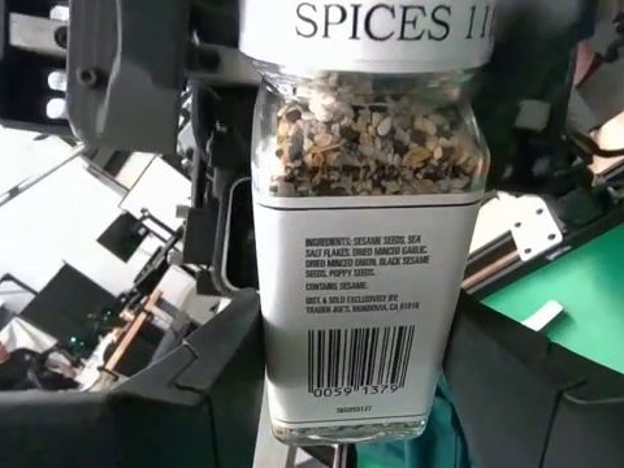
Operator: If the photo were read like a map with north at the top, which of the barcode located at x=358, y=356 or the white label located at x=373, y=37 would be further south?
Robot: The barcode.
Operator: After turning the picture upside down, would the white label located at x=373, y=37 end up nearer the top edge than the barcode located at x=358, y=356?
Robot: No.
